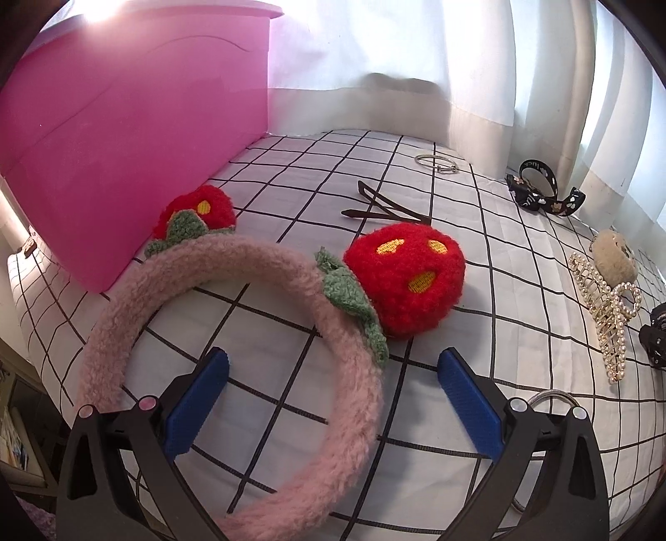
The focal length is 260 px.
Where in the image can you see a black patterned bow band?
[541, 187]

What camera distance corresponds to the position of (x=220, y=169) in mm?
248

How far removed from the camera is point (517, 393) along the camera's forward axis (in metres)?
0.100

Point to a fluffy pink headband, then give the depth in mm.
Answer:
(358, 374), 87 mm

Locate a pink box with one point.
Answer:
[133,145]

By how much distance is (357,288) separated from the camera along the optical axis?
98 mm

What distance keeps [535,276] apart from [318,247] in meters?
0.168

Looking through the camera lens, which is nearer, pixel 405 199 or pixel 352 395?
pixel 352 395

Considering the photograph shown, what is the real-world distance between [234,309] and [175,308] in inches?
1.62

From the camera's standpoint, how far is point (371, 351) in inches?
3.55

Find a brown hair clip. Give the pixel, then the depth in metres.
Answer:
(383, 208), 0.195 metres

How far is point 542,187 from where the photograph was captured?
0.244 metres

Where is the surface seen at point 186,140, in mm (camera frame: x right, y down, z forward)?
(-137, -128, 181)

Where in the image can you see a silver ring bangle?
[437, 162]

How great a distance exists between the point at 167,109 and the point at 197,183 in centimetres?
8.7

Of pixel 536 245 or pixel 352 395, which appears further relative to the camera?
pixel 536 245

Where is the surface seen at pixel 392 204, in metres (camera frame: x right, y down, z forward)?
(0.044, -0.056, 0.183)

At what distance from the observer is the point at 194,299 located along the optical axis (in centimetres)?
13.6

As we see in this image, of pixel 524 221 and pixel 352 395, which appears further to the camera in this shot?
pixel 524 221

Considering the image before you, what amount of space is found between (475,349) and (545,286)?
0.312ft

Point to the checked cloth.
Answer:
[478, 258]

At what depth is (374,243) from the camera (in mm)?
120

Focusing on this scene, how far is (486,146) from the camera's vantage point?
225mm
